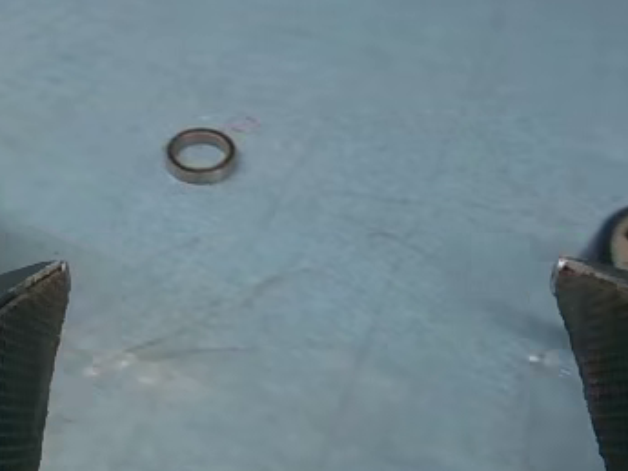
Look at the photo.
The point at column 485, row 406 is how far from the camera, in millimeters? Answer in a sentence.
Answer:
Its depth is about 170 mm.
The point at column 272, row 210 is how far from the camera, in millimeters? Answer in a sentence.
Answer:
Its depth is about 203 mm.
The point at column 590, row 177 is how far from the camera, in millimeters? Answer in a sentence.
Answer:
Its depth is about 224 mm.
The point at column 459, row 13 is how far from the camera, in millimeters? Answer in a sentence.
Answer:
Its depth is about 283 mm.
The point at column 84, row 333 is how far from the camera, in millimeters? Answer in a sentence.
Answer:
Its depth is about 170 mm.
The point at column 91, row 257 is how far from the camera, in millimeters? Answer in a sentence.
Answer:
Its depth is about 185 mm.
